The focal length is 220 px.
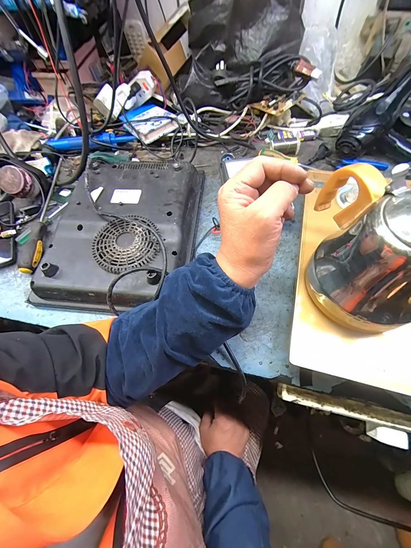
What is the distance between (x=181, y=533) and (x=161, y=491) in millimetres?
37

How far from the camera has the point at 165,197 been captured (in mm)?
433

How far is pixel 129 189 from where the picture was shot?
0.452 metres

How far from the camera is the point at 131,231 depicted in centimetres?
40.0

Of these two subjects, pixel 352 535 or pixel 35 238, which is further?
pixel 352 535

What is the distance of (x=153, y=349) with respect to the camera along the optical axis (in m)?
0.256

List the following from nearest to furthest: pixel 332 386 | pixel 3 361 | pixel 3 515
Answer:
pixel 3 515
pixel 3 361
pixel 332 386

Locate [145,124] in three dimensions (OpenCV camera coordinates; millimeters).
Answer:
(-149, -366, 548)

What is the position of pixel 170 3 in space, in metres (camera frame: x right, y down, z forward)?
(-0.089, -0.685, 0.569)

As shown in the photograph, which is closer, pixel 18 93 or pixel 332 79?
pixel 332 79

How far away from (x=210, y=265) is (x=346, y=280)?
0.174 meters

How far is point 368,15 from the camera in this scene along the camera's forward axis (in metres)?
0.530

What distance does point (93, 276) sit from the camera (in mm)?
371

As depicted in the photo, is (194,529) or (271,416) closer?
(194,529)

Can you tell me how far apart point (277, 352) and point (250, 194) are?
0.240 metres

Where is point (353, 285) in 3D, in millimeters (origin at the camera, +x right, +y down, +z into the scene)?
(180, 14, 275)

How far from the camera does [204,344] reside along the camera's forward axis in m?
0.266

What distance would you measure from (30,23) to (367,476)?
5.448 ft

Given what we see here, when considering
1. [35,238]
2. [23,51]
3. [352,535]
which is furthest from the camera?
[352,535]

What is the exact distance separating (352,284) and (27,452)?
361 millimetres

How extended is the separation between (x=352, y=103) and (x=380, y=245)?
0.491 metres

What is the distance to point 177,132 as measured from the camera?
55.7cm

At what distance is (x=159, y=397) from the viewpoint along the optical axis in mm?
494
